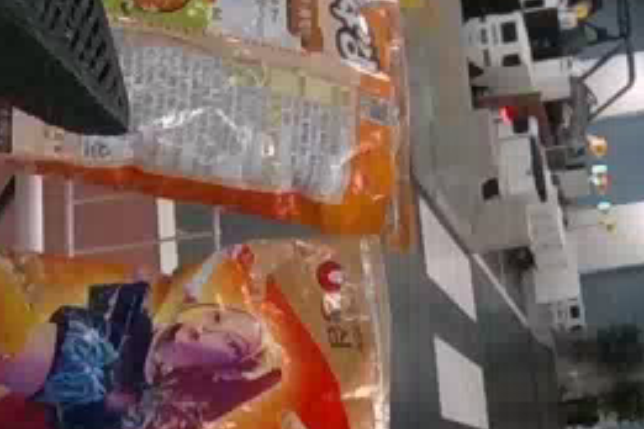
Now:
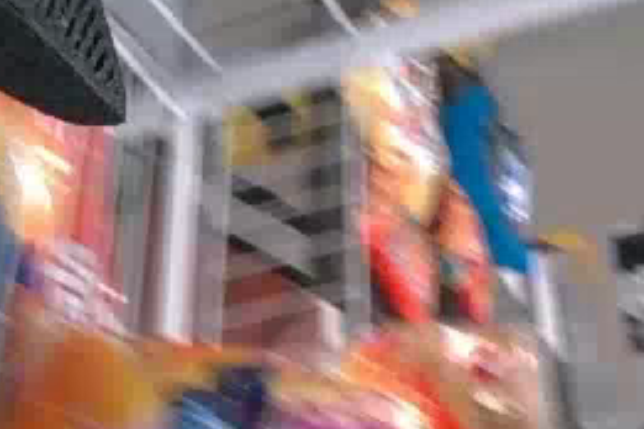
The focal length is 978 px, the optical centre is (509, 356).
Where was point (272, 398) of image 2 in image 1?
[141, 315]
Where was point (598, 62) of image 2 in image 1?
out of view
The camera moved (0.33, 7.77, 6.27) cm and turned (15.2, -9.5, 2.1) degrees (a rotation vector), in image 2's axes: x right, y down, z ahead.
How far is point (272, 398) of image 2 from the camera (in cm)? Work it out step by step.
Same point in image 1: (141, 315)
Lens distortion: small
Corrected for the turn = (141, 315) rotated by (-15.2, 9.5, -2.1) degrees = (314, 585)
Disparity in y = 585 - 398 = 187 px
Pixels from centre = 585 - 356 = 229 px
Depth = (focal length * move down - pixels from centre * move ahead) / disparity = (978 * 7.77 - 229 * 6.27) / 187 = (7599.06 - 1435.83) / 187 = 6163.23 / 187 = 33.0 cm
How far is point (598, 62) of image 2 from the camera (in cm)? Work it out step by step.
Same point in image 1: out of view, so can't triangulate
Depth ~ 208.6 cm
